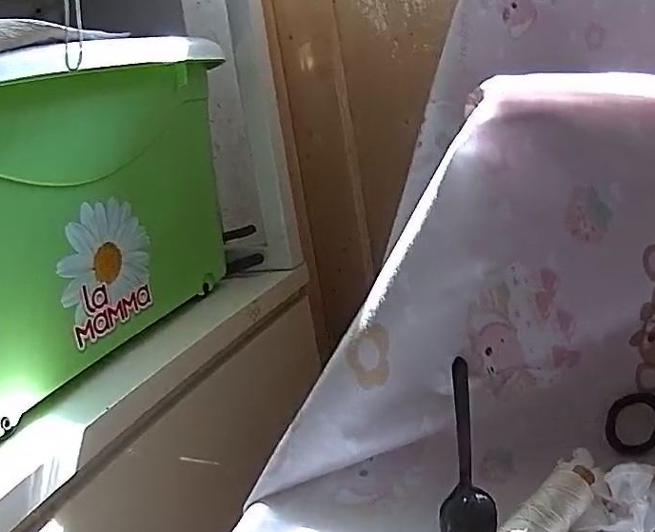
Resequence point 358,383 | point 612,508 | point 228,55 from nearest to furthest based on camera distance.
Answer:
point 612,508
point 358,383
point 228,55

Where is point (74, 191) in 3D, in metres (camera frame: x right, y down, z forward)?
(-0.202, -0.067, 0.440)

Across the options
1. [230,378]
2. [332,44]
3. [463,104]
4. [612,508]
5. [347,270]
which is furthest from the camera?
[347,270]

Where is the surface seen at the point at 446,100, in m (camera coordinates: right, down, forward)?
(0.094, -0.138, 0.460)

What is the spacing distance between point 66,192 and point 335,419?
285 millimetres

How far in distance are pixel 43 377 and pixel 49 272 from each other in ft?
0.271

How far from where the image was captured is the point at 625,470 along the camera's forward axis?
231 mm

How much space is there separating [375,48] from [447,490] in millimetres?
629

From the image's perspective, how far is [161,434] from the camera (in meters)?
0.467

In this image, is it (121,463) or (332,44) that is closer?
(121,463)

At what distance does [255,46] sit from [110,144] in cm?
22.7

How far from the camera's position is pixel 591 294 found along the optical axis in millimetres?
291

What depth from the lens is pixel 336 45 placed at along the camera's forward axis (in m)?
0.776

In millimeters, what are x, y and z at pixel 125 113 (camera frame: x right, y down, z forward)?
(-176, -140, 484)

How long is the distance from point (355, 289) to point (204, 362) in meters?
0.384

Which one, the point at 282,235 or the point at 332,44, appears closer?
the point at 282,235

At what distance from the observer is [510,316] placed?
1.011 ft

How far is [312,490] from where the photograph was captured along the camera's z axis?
309 mm

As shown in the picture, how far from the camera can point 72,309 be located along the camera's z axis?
1.465ft

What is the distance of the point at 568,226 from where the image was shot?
1.003 ft

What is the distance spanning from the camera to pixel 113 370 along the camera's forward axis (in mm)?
476

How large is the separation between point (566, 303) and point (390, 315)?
9.6 centimetres
